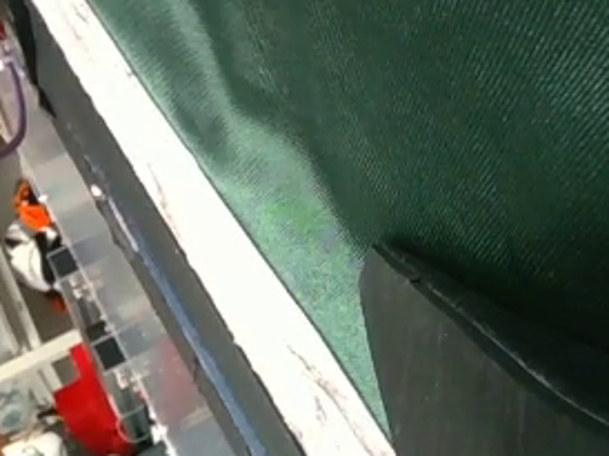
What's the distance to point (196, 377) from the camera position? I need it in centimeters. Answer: 44.3
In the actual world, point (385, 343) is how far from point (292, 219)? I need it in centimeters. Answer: 5.7
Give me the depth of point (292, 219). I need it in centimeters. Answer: 19.6
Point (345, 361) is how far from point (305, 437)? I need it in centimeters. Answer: 9.4
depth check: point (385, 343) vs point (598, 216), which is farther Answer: point (385, 343)
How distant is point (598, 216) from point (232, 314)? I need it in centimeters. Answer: 22.1
